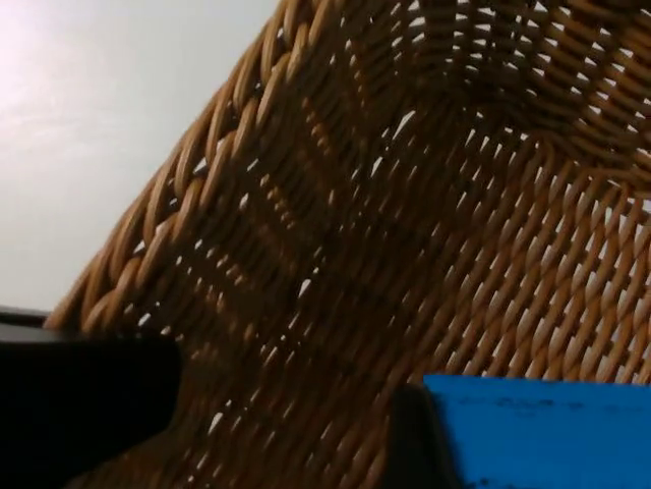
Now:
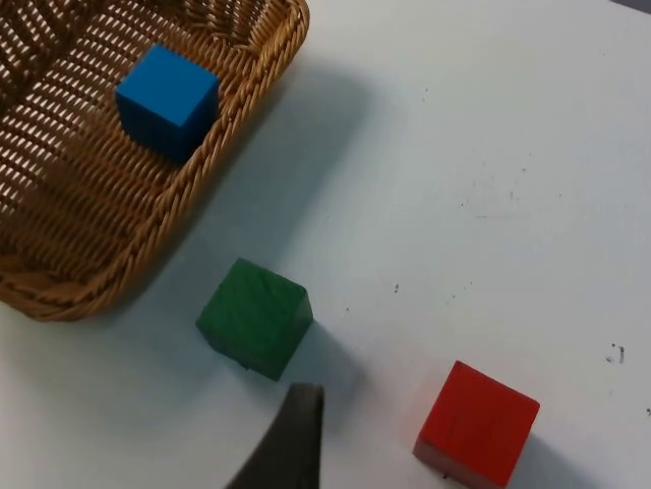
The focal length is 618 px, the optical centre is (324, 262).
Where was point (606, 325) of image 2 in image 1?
out of view
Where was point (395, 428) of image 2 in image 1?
out of view
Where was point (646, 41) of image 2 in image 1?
out of view
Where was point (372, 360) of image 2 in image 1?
out of view
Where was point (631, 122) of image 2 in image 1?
out of view
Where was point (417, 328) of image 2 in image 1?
out of view
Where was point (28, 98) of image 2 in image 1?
out of view
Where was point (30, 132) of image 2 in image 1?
out of view
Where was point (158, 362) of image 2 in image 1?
out of view
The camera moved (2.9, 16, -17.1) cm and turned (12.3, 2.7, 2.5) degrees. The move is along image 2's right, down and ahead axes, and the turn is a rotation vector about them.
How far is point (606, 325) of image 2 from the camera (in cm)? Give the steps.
In image 1: out of view, so can't triangulate
Depth by eye ≈ 40.0 cm
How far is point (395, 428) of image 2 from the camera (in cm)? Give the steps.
In image 1: out of view, so can't triangulate
Depth by eye ≈ 37.7 cm
